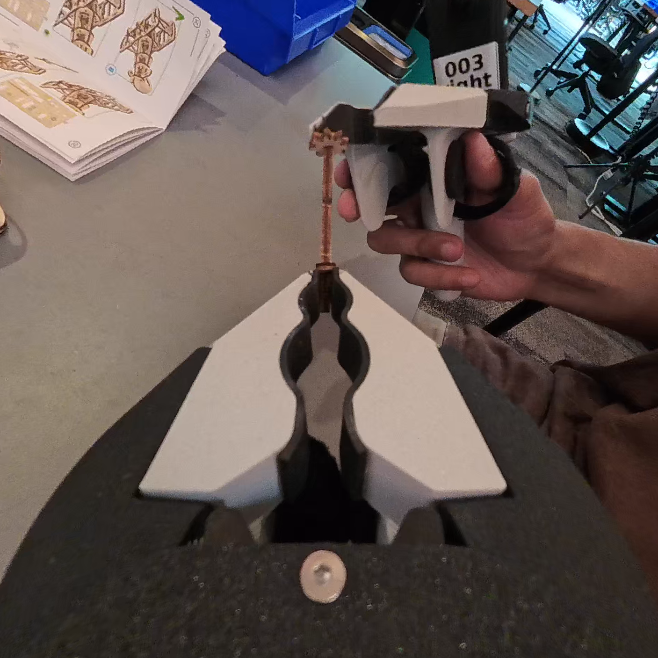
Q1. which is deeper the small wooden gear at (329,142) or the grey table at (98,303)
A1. grey table

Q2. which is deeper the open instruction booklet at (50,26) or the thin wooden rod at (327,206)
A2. open instruction booklet

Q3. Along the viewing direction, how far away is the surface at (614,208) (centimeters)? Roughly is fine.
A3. 251

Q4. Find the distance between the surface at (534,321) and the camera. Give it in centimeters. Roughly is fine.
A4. 154

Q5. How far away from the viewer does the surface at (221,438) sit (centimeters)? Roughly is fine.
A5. 7

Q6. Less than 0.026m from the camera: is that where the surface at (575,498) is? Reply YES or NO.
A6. NO.

